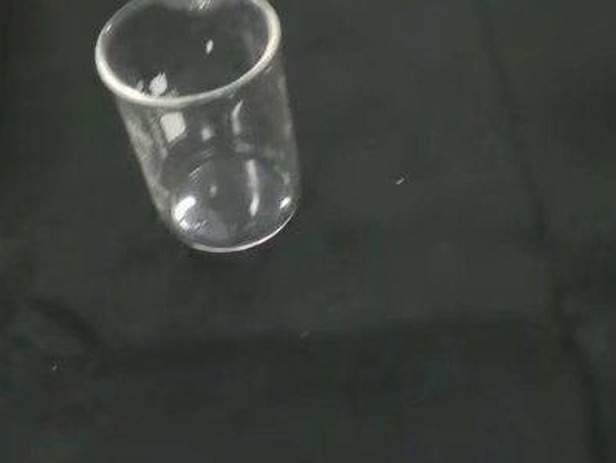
**Question:** What's the z-distance of the surface at (404, 191) from the camera, in m? A rough figure will do.
**Answer:** around 0.42m

**Question:** The surface at (263, 298) — depth, in m? A rough figure will do.
**Answer:** around 0.40m

**Question:** Which is the more distant of the surface at (462, 50) and the surface at (245, 54)?
**Answer:** the surface at (462, 50)

**Question:** How far away from the viewer does the surface at (361, 322) sit, in m? A rough figure will do.
**Answer:** around 0.39m

**Question:** From this vantage point, how far off is the surface at (178, 325), in m? A rough figure will do.
**Answer:** around 0.40m

